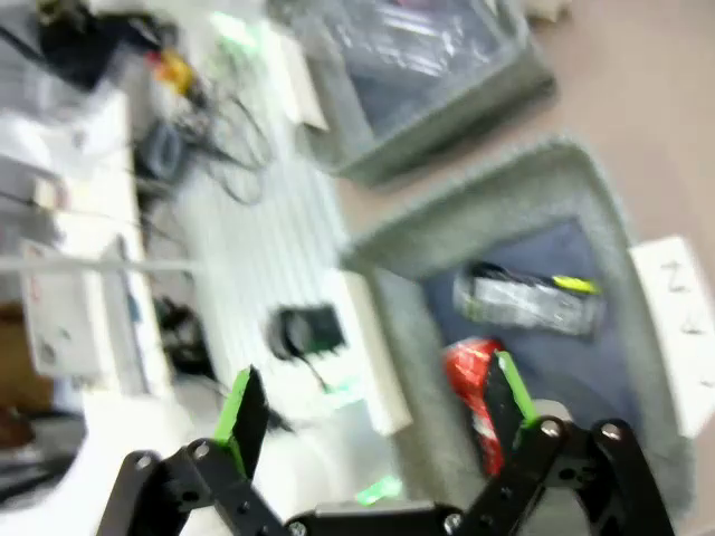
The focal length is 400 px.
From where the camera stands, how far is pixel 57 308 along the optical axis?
85.5 centimetres

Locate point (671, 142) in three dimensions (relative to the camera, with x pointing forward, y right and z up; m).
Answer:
(0.265, 0.273, 0.116)

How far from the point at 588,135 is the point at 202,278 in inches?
29.90

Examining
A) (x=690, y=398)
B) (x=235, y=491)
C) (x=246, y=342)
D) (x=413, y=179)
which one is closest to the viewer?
(x=235, y=491)

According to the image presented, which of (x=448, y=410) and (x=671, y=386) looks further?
(x=448, y=410)

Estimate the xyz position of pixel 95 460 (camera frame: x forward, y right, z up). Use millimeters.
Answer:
(270, -222, -157)

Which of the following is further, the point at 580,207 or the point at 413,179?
the point at 413,179

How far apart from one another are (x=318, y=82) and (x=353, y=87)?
0.04m

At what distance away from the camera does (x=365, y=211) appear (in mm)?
438

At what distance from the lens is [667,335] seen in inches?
7.78

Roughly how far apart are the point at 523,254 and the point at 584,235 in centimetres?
5.8

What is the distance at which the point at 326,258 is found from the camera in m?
0.65

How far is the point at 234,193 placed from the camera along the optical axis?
2.516 feet

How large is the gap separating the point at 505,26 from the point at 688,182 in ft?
0.72

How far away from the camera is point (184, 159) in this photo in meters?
0.83

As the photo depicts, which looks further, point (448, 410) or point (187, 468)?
point (448, 410)

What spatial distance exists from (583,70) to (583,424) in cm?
32.3

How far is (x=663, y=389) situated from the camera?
0.25 metres

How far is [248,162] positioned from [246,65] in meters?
0.20

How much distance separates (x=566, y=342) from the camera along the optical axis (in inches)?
12.52

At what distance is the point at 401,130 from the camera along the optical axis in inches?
11.95

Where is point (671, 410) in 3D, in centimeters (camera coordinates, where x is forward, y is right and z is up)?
(24.0, 24.7, -10.6)

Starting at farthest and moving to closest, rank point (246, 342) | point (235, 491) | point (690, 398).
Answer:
point (246, 342) > point (690, 398) > point (235, 491)
